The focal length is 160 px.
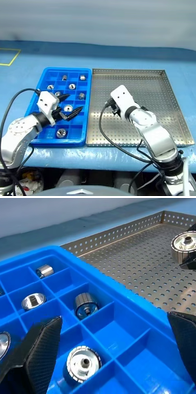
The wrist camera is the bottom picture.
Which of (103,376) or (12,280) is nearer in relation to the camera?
(103,376)

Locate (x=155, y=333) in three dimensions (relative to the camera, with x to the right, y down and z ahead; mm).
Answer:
(58, 38, 160)

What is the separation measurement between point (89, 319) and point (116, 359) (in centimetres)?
5.7

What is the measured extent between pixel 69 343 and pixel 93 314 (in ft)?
0.14

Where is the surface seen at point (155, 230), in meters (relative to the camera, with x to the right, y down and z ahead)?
(0.177, -0.202, 0.490)

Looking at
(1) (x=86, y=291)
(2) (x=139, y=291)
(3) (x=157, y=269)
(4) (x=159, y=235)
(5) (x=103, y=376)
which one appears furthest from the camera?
(4) (x=159, y=235)

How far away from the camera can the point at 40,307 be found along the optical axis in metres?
0.20

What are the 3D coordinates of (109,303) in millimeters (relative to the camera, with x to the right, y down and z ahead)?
(14, 10, 198)

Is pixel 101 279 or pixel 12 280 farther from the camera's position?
pixel 12 280

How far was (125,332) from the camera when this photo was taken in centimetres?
20.5

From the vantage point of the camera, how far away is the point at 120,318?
20.4 centimetres

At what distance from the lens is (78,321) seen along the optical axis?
0.592ft

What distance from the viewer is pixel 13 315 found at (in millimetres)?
236

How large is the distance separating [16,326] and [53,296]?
0.06 m

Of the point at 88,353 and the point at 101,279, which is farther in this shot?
the point at 101,279

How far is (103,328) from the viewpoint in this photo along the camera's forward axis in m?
0.21

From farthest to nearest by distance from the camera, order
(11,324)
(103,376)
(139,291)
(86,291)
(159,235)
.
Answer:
(159,235) → (139,291) → (86,291) → (11,324) → (103,376)

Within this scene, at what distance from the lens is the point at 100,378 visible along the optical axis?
0.14 m

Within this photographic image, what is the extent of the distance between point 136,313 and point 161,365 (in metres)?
0.06

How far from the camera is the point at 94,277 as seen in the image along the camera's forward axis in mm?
218

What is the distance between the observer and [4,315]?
23.2 cm

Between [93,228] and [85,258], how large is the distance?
22.7 cm

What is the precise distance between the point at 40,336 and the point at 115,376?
4.49 inches
